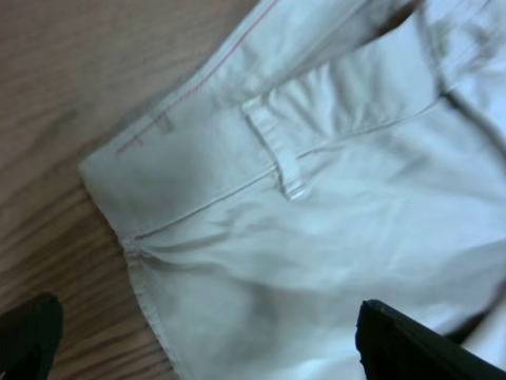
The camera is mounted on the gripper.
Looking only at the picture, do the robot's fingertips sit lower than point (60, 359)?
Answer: no
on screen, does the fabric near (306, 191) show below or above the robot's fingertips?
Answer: above
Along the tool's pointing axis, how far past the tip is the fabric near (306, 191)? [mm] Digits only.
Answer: 106
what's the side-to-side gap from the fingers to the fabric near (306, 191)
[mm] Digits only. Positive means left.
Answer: -55
